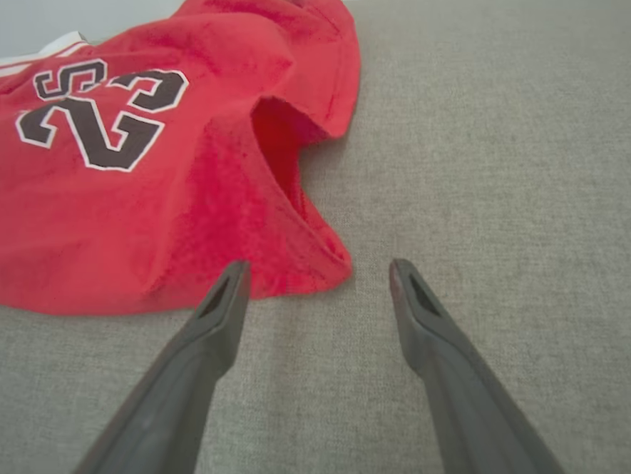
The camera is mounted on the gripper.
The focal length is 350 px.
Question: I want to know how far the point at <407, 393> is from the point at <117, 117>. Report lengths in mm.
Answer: approx 211 mm

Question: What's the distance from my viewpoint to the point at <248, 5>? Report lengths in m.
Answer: I'd estimate 0.240 m.

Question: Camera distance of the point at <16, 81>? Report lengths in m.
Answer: Its depth is about 0.277 m.

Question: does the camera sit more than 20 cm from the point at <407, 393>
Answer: No.

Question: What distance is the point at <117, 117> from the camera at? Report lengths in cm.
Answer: The point at <117, 117> sits about 20.8 cm away.

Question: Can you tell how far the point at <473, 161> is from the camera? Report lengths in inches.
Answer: Its depth is about 6.4 in.

